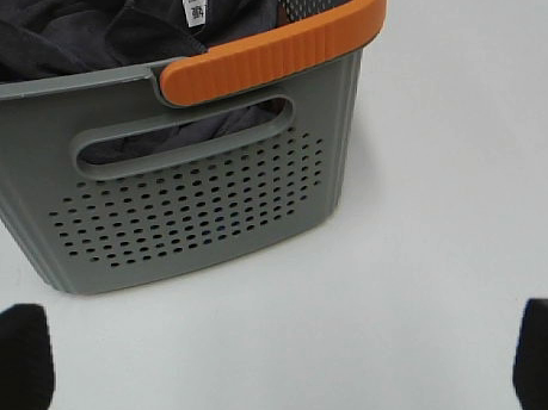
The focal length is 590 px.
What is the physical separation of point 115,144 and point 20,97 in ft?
0.552

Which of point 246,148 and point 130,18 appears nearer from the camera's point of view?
point 246,148

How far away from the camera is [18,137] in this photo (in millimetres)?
284

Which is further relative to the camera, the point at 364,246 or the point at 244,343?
the point at 364,246

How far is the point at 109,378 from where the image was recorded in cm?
37.8

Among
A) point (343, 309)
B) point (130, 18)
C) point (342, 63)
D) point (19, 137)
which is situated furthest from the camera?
point (130, 18)

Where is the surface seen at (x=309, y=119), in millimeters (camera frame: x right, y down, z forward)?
(21, -50, 345)

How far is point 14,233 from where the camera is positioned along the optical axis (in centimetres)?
35.8

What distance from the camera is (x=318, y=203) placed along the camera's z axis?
16.46 inches

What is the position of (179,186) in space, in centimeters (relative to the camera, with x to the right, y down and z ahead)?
(-5.5, -1.1, 34.7)

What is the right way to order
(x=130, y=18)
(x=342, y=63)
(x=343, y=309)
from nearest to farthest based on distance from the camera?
(x=342, y=63)
(x=343, y=309)
(x=130, y=18)

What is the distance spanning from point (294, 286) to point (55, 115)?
207mm

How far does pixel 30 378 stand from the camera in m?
0.112

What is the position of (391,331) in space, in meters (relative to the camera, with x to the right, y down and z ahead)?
(0.078, 0.084, 0.392)

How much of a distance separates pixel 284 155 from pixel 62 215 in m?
0.133

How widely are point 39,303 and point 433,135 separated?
0.342m

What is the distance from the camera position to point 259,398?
14.42 inches

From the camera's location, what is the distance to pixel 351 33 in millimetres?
301

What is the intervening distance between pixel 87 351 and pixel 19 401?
11.75 inches

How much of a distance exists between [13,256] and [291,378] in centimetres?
22.4

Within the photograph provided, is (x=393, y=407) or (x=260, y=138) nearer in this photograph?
(x=260, y=138)

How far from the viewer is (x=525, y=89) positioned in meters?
0.548

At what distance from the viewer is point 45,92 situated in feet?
0.853
